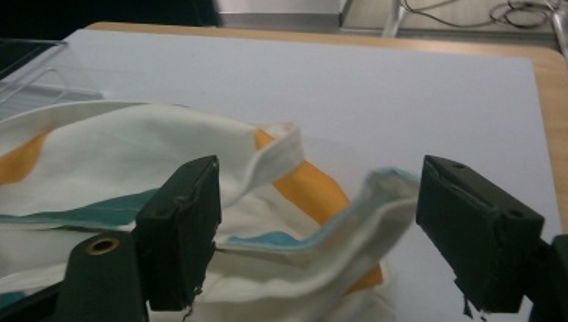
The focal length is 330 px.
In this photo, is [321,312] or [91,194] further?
[91,194]

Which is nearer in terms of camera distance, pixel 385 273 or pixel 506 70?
pixel 385 273

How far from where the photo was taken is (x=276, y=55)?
43.5 centimetres

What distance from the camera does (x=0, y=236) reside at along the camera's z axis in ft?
0.715

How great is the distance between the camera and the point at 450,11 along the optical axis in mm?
1677

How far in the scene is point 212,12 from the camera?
1.867 meters

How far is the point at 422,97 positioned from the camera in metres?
0.337

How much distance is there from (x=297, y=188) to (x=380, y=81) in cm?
20.3

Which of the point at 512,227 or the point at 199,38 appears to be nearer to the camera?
the point at 512,227

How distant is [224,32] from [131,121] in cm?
33.7

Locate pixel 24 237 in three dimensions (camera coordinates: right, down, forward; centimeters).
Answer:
(-17.3, 5.1, 21.9)

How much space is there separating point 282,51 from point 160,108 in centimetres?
22.8

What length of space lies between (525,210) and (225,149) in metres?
0.207

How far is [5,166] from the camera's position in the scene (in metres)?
0.265

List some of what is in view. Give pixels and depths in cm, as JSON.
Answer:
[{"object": "bag", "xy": [125, 175], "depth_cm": 27.0}]

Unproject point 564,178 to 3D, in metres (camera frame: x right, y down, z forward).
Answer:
(0.232, 0.014, 0.261)

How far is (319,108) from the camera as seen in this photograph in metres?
0.349

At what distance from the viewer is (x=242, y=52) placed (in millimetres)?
452
